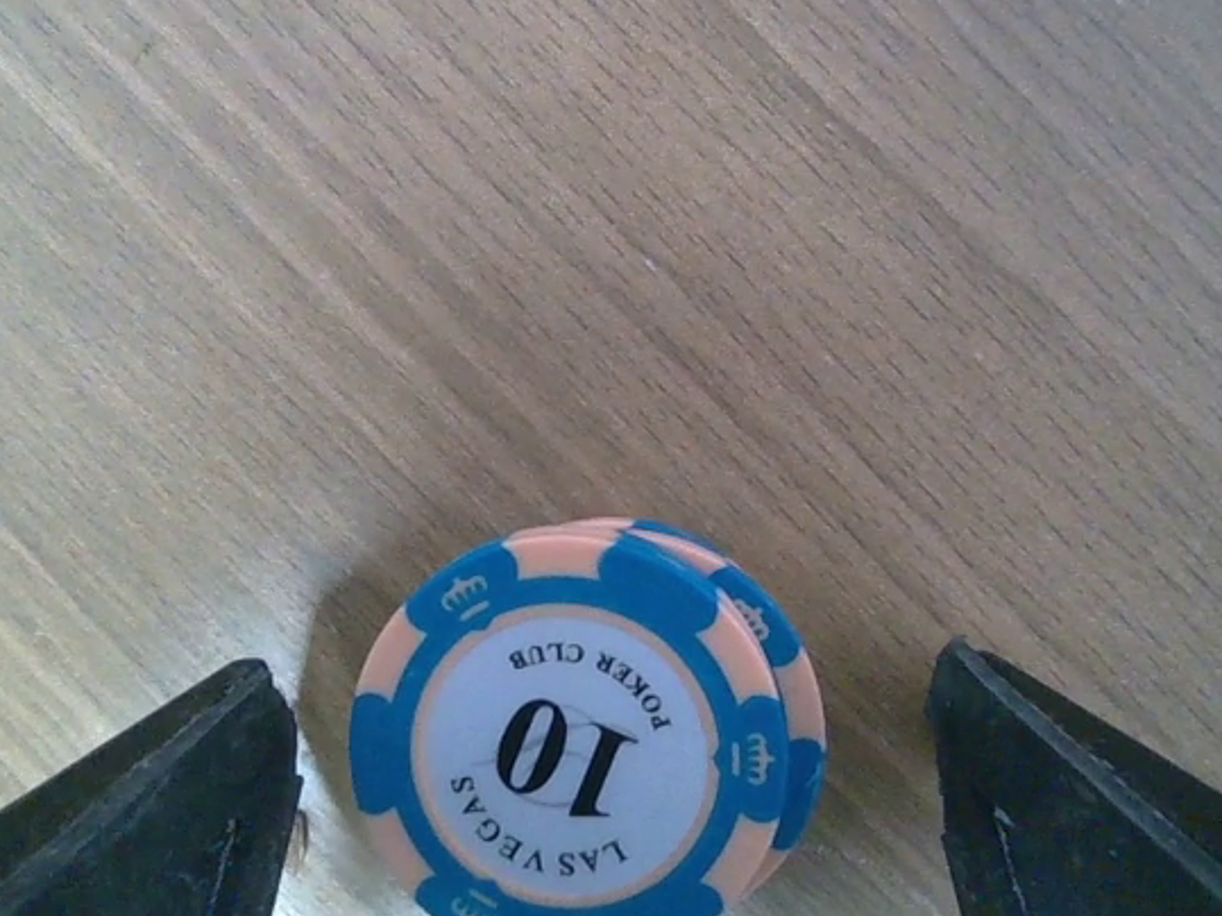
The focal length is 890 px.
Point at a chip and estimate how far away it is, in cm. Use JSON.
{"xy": [567, 731], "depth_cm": 8.0}
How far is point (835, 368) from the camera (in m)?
0.097
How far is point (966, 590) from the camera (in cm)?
9.7
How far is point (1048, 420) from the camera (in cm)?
9.6
